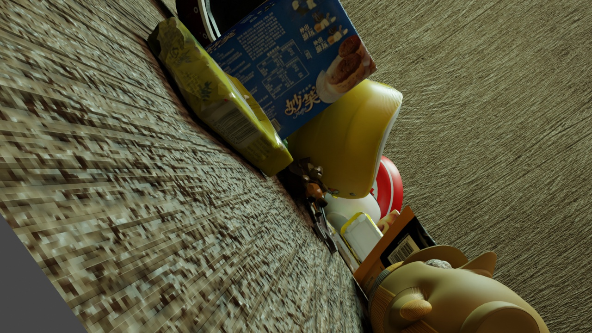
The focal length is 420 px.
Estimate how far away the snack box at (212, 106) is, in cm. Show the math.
Opposite edges: (152, 32), (285, 167)
True size ~ 20.1 cm
Apparent size = sqrt((285 - 152)**2 + (167 - 32)**2) = 190 px
Depth = focal length * true size / apparent size = 420 * 20.1 / 190 = 44.4 cm
